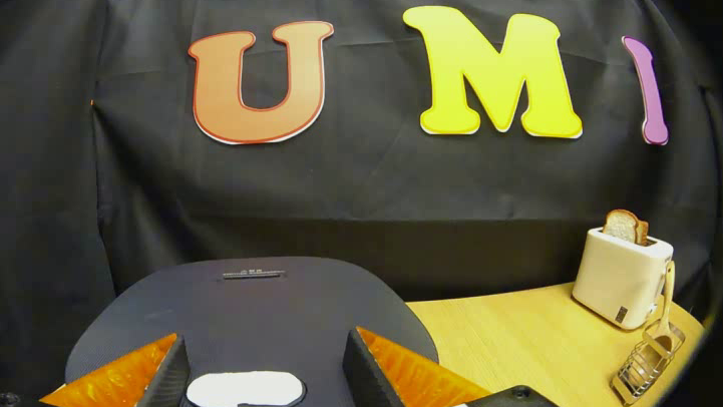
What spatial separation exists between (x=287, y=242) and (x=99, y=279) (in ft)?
1.495

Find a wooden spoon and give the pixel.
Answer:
(665, 300)

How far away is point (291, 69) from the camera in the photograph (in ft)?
1.721

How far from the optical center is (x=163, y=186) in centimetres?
53.9

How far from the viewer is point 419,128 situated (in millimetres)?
528

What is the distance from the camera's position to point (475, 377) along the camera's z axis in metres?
0.327

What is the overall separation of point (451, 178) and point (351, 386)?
460mm

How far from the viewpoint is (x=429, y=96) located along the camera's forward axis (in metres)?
0.519

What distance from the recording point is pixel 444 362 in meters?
0.371

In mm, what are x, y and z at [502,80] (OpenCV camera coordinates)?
(269, -241, 493)

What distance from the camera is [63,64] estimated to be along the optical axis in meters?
0.416

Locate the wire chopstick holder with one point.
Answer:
[644, 362]

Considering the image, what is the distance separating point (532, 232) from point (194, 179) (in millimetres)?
649

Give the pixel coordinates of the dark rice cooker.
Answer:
(253, 320)

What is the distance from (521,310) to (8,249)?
1007 mm

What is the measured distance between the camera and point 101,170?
1.719 feet

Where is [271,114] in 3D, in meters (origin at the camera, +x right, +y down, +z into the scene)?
(-0.152, -0.180, 0.526)
